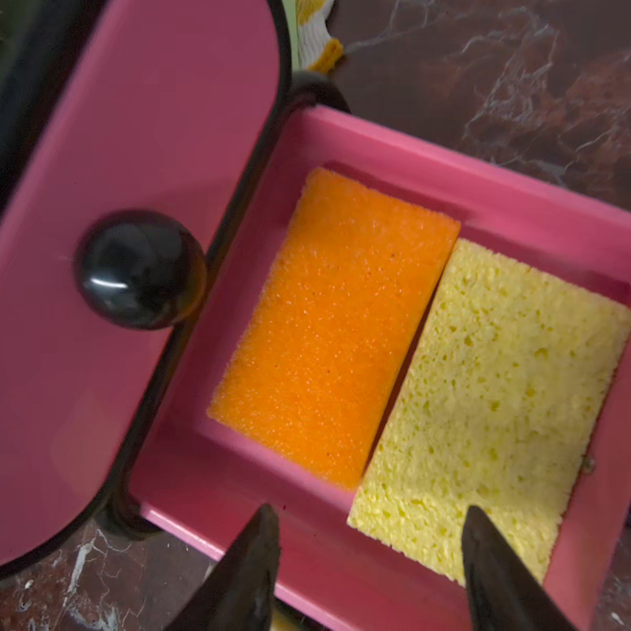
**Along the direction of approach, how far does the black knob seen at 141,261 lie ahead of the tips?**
Approx. 2.1 cm.

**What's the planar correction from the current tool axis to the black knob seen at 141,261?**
It's 5.6 cm to the left and 6.1 cm up.

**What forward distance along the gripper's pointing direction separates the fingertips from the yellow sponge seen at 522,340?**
Approximately 6.4 cm.

